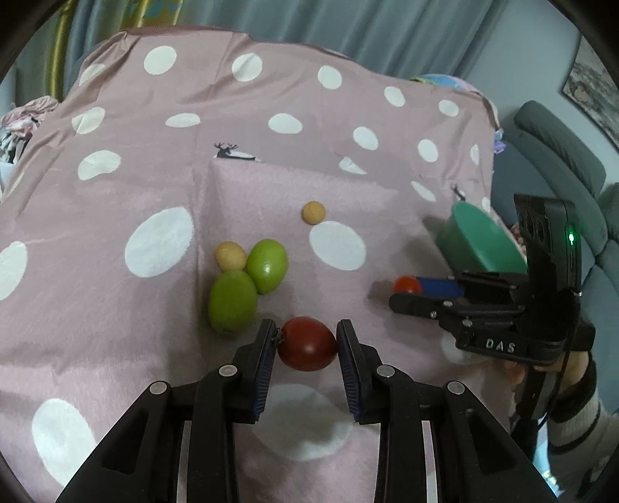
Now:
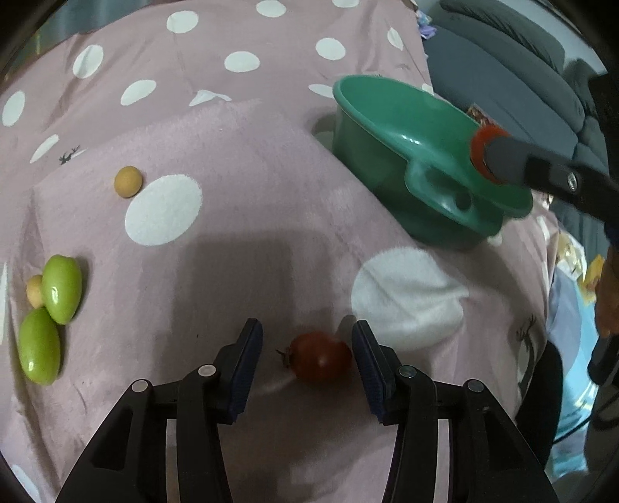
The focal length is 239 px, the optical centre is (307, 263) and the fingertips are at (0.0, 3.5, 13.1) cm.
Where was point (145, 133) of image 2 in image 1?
[325, 180]
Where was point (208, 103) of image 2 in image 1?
[365, 178]
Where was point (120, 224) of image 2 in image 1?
[306, 240]
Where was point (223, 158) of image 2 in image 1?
[376, 228]
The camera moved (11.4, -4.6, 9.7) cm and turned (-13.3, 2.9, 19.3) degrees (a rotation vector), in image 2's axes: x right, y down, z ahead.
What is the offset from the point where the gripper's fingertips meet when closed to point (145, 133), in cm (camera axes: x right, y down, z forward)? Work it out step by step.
Match in image 1: (325, 180)
Lens distortion: too large to triangulate
Depth ≈ 16.3 cm
Right of the camera ≈ -15.4 cm
Down from the camera ≈ -12.4 cm
Offset = (right, down, depth) - fingertips = (-15.4, -12.4, 16.3) - (0.0, 3.5, 13.1) = (-15.4, -15.9, 3.2) cm
Is that point where the fingertips would close? no
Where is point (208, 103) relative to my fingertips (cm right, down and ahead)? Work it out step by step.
Match in image 1: (365, 178)
Lens distortion: too large to triangulate
Depth ≈ 19.3 cm
Right of the camera ≈ -10.4 cm
Down from the camera ≈ -16.8 cm
Offset = (right, down, depth) - fingertips = (-10.4, -16.8, 19.3) - (0.0, 3.5, 13.1) = (-10.4, -20.3, 6.2) cm
Is that point where the fingertips would close? no
